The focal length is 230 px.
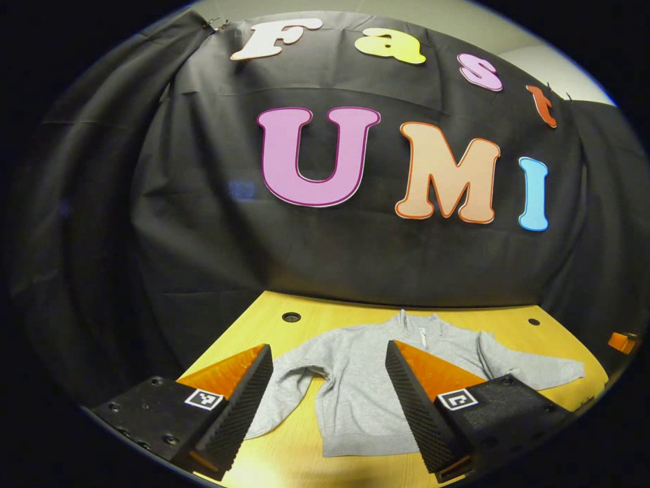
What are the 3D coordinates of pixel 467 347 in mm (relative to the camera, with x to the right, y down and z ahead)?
(339, 281, 403)

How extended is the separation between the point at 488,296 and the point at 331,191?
2.069ft

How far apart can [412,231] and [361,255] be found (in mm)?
158

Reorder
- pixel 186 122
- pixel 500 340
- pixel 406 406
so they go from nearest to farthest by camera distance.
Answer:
pixel 406 406 → pixel 500 340 → pixel 186 122

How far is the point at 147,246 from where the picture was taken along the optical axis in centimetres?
53.0

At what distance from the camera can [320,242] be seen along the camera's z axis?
0.61 metres

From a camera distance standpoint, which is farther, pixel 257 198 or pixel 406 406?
pixel 257 198

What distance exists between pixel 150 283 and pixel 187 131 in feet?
1.80

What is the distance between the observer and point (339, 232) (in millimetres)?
594

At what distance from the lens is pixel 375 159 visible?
0.53m

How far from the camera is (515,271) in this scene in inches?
21.68

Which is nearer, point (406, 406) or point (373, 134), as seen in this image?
point (406, 406)

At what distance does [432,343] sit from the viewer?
432 mm

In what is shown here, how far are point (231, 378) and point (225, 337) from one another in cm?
43.0

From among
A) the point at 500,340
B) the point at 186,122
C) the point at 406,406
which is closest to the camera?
the point at 406,406

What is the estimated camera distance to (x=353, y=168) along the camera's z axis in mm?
533

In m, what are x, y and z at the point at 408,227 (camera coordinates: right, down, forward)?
(0.224, -0.050, 0.567)

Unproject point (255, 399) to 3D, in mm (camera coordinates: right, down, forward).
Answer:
(-38, 95, 89)

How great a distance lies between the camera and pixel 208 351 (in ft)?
1.22

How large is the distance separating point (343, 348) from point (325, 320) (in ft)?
0.42

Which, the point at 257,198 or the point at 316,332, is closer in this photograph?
the point at 316,332

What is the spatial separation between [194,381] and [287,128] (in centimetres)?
62.7

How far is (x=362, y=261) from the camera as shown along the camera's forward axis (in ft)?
1.99
